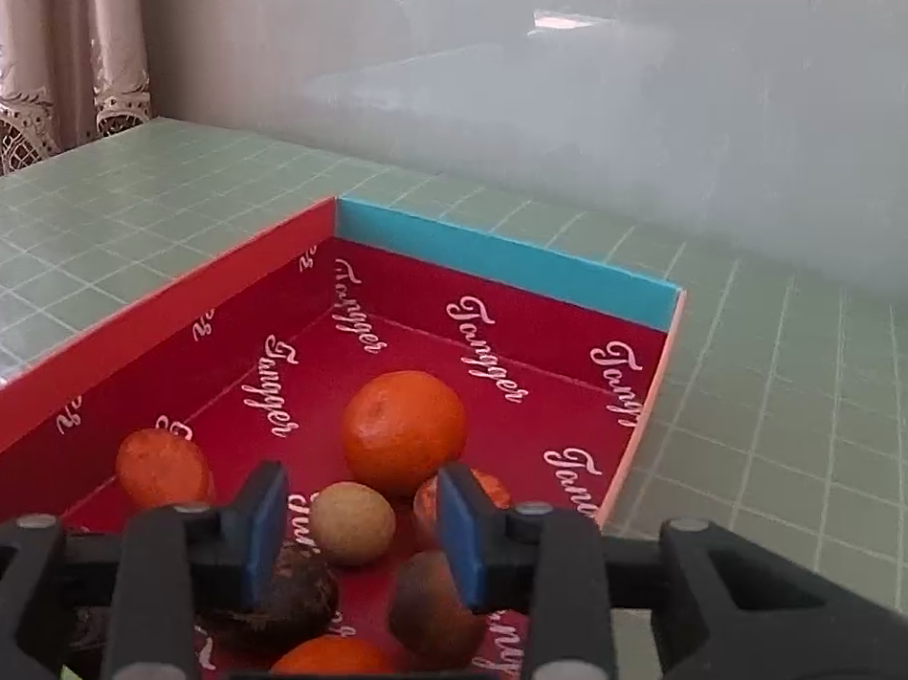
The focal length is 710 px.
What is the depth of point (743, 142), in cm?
41.2
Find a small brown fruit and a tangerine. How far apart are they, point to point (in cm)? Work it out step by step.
Small brown fruit: pixel (349, 516), depth: about 20.3 cm
Tangerine: pixel (403, 426), depth: about 22.2 cm
Gap across the image: about 2.9 cm
Depth gap = 22.2 - 20.3 = 1.9 cm
Distance = sqrt(gap across the image^2 + depth gap^2) = sqrt(2.9^2 + 1.9^2) = 3.5 cm
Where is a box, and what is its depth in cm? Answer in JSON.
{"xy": [248, 356], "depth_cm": 30.2}
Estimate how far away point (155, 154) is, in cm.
57.0
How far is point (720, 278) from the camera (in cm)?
38.4
